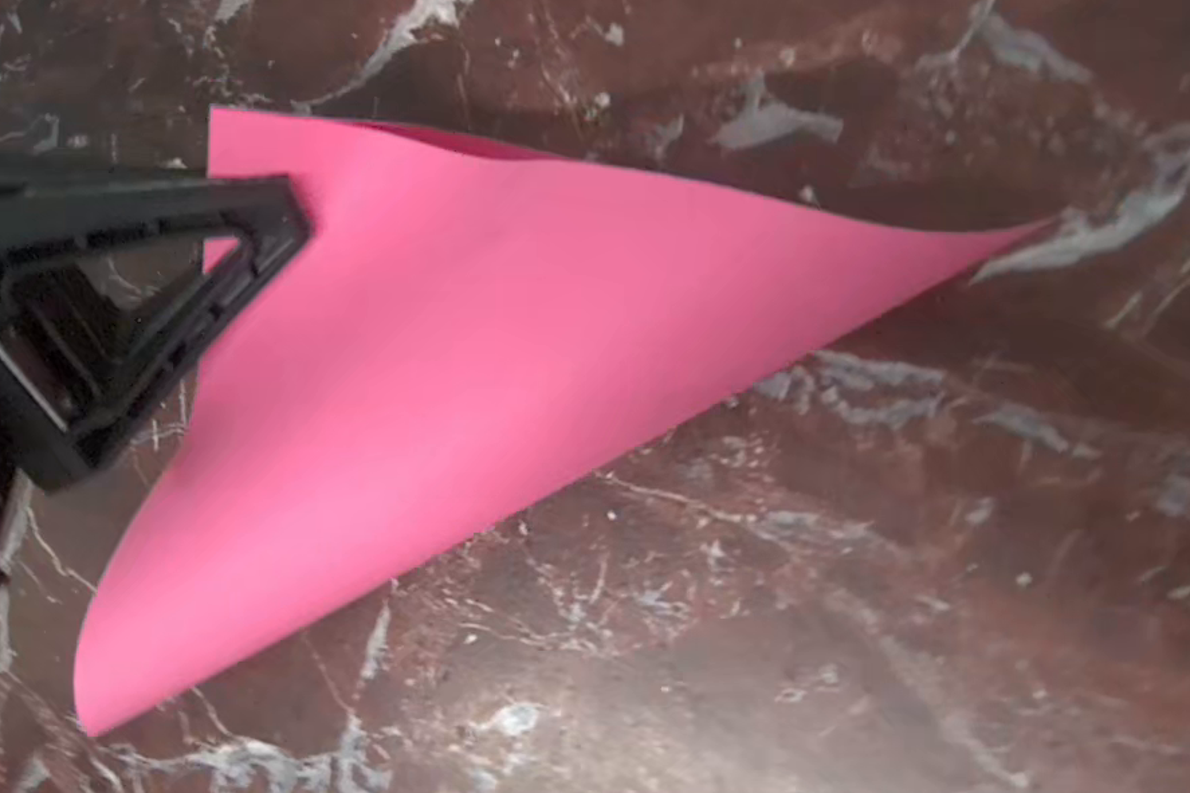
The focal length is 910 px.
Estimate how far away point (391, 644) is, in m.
0.246
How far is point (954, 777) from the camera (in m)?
0.176
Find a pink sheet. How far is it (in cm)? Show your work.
Location: (517, 310)
Endpoints: (364, 125), (559, 487)
Apparent size = √((559 − 364)² + (487 − 125)²) = 411 px
True size ≈ 8.7 cm
Depth = focal length × true size / apparent size = 910 × 8.7 / 411 = 19.3 cm
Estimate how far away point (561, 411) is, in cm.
18.0
